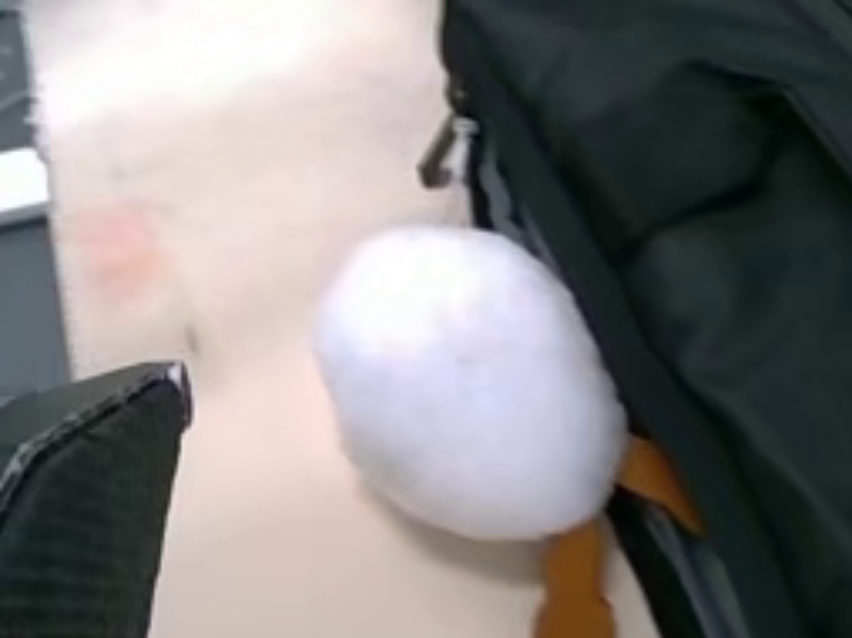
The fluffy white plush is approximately 2.2 in in width.
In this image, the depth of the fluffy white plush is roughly 10.7 in.
